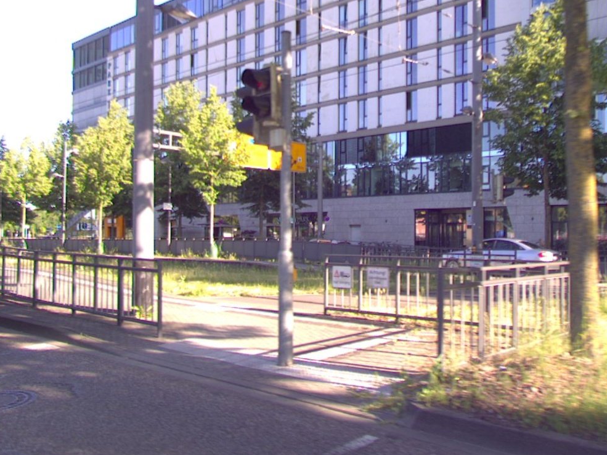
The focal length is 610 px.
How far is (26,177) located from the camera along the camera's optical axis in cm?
4000

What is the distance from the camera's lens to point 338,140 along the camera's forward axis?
180 ft

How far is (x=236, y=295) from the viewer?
1285 centimetres

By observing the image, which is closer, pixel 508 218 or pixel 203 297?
pixel 203 297

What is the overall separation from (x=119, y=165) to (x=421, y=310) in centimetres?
2687

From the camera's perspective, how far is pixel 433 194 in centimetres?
4814

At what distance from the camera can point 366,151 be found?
2072 inches

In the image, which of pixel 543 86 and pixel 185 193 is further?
pixel 185 193

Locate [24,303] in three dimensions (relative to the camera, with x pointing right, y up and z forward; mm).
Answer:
(-4985, -1316, 11311)

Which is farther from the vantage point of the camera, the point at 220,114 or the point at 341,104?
the point at 341,104

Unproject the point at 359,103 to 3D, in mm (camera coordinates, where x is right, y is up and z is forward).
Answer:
(4949, 10521, 52992)

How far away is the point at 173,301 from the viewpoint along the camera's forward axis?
1176 centimetres

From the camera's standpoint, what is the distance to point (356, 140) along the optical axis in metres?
53.5

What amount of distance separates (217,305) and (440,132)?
3922cm

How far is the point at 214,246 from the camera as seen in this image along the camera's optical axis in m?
26.9

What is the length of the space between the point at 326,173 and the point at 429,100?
1093 cm

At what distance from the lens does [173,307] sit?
10.7 metres

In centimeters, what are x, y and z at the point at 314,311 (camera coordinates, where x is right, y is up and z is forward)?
(20, -134, 1013)

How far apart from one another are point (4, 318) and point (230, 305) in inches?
140

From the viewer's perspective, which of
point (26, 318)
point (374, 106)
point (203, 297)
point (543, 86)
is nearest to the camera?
point (26, 318)

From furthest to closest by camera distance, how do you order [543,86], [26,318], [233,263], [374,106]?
1. [374,106]
2. [543,86]
3. [233,263]
4. [26,318]

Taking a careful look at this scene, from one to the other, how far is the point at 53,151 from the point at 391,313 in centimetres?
5757

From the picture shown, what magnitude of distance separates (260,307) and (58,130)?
58499 mm
